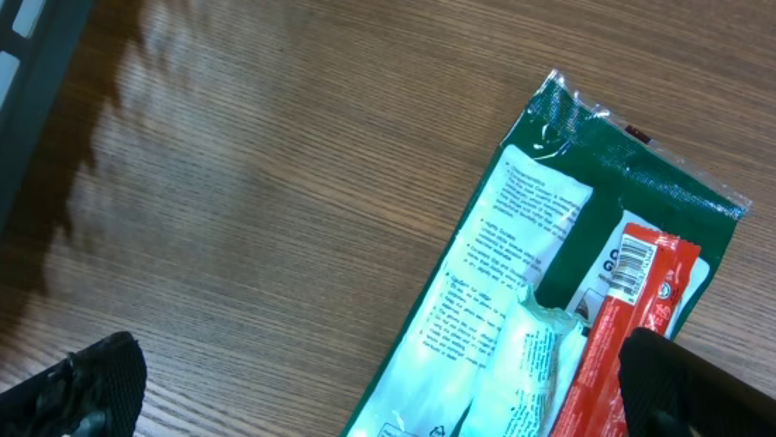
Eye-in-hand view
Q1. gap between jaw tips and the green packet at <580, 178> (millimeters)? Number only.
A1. 189

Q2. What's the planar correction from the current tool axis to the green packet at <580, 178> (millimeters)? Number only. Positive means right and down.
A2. [106, 27]

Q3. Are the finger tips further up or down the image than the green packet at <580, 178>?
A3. down

